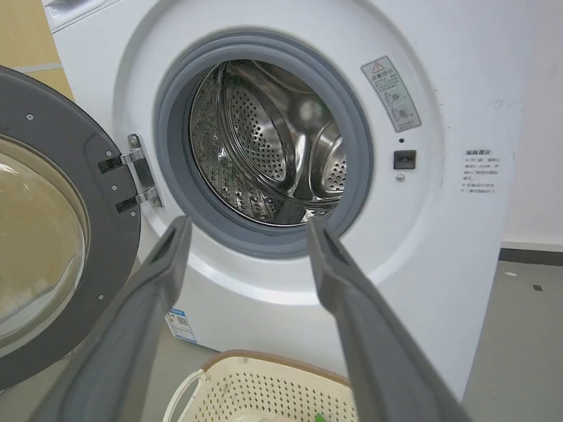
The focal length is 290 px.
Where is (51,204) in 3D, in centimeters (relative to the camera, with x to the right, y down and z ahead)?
(-32.2, -0.9, 36.3)

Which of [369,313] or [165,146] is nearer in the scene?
[369,313]

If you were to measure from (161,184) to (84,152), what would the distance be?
0.136 metres

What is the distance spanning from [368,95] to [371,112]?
0.063 ft

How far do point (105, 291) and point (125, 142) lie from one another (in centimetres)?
26.1

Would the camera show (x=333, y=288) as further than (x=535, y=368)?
No

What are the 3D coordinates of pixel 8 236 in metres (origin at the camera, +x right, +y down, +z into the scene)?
(-0.359, 0.034, 0.330)

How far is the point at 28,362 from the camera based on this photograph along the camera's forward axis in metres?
0.390

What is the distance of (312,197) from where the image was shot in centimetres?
83.7

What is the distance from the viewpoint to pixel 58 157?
0.372m

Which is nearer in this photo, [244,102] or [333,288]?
[333,288]

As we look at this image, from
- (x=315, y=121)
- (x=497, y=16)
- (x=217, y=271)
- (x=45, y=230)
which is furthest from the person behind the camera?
(x=315, y=121)

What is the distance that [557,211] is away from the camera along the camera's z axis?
76.0 centimetres

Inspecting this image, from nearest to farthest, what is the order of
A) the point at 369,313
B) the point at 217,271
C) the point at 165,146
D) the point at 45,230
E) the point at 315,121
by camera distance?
the point at 369,313 → the point at 45,230 → the point at 165,146 → the point at 217,271 → the point at 315,121

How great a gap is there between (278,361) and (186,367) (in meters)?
0.301

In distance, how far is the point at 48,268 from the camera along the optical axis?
37.7 centimetres

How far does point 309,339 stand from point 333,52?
0.450 metres

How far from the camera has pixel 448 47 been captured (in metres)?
0.270

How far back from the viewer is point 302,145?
0.779m

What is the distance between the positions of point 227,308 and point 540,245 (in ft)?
2.665

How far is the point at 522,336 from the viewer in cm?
65.9

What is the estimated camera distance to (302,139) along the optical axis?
0.772m

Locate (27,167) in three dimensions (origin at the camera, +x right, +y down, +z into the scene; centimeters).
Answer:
(-32.8, -5.6, 33.0)
